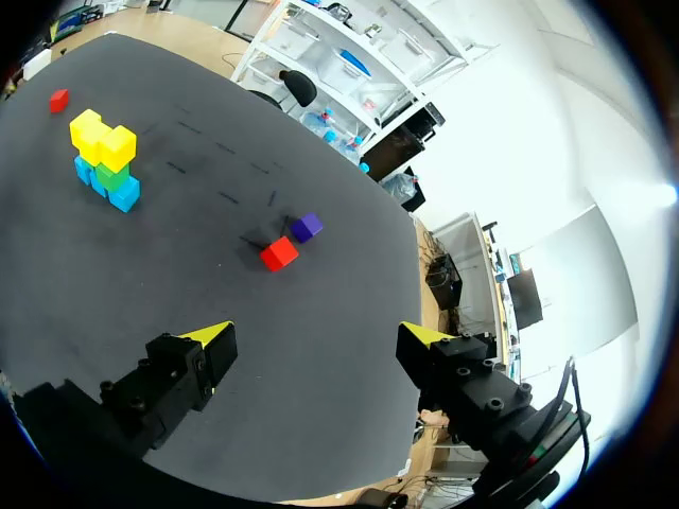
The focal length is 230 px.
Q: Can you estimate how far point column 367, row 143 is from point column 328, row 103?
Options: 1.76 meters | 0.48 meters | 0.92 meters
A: 0.48 meters
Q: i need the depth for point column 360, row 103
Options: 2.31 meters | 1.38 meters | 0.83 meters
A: 1.38 meters
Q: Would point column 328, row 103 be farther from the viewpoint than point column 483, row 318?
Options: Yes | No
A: No
